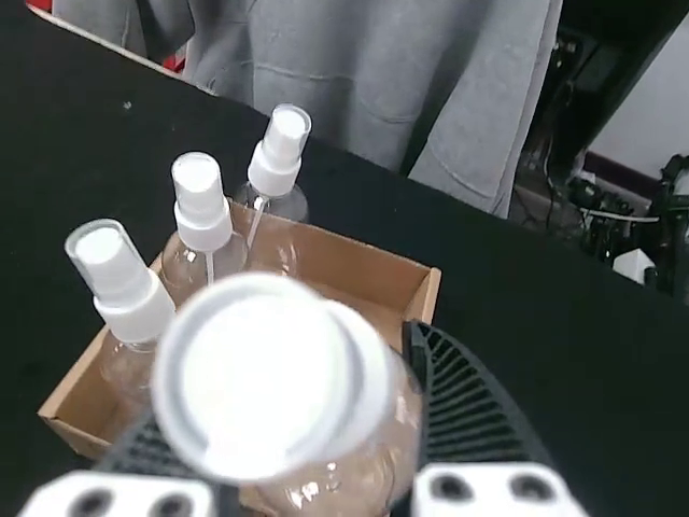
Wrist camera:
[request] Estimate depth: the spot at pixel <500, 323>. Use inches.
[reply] 13.1
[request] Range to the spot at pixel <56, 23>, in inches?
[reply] 17.4
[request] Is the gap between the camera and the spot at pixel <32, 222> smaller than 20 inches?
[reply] Yes.
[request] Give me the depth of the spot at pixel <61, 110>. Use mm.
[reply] 379
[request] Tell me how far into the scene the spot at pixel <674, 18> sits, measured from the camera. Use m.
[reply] 1.340
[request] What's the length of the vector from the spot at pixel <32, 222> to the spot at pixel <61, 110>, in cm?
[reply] 11.0
